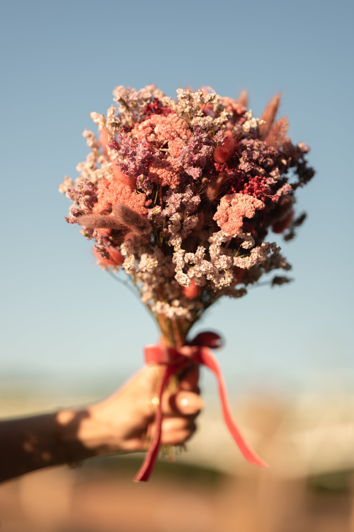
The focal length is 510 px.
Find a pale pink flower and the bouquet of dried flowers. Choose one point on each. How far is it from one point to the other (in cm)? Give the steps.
Pale pink flower: at (236, 211), depth ≈ 41.0 cm
Bouquet of dried flowers: at (187, 197), depth ≈ 41.3 cm
Offset across the image ≈ 4.1 cm
Depth offset = 41.3 - 41.0 = 0.3 cm
Total distance = √(offset across the image² + depth offset²) = √(4.1² + 0.3²) = 4.1 cm
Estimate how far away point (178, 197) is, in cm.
41.0
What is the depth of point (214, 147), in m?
0.426
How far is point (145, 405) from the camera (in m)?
0.514
